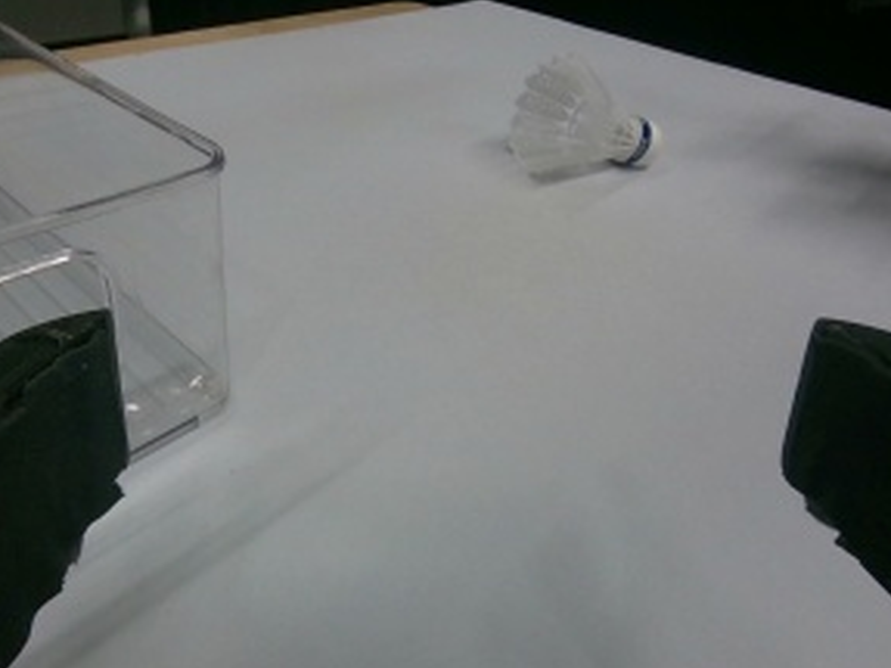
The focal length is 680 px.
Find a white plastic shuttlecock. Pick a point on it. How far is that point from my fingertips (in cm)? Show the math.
Where the fingertips would meet: at (448, 359), depth ≈ 11.4 cm
White plastic shuttlecock: at (575, 132), depth ≈ 34.5 cm
Ahead = object depth - fingertip depth = 34.5 - 11.4 = 23.1 cm
Right of the fingertips ≈ 8.5 cm
Down from the fingertips ≈ -10.1 cm
Total distance = √(ahead² + right² + down²) = √(23.1² + 8.5² + (-10.1)²) = 26.6 cm
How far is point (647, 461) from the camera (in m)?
0.20
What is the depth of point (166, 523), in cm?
16.7
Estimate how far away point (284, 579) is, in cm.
15.9
